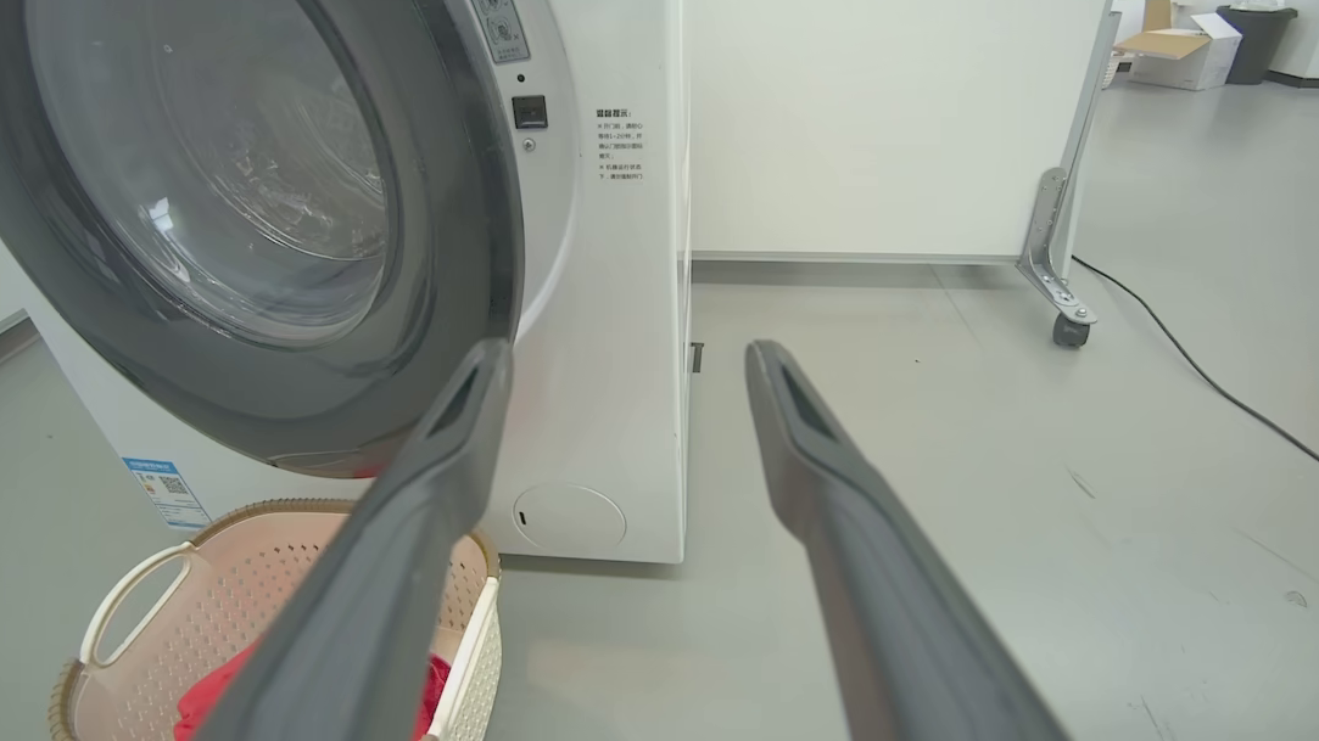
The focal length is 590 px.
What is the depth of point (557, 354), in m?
0.466
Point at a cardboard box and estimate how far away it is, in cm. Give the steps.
Position in the image: (1181, 61)
Edge pixels: (1135, 35), (1230, 64)
Span in pixels = √((1230 − 1135)² + (64 − 35)²) = 99 px
Actual span ≈ 37.9 cm
Distance = focal length × actual span ÷ span in pixels = 590 × 37.9 ÷ 99 = 225.9 cm
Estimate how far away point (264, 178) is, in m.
0.461
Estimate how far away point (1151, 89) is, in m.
2.346
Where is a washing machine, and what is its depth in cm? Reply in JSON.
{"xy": [305, 79], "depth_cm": 40.6}
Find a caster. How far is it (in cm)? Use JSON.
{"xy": [1068, 331], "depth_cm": 87.1}
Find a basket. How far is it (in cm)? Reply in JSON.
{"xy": [245, 556], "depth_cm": 53.6}
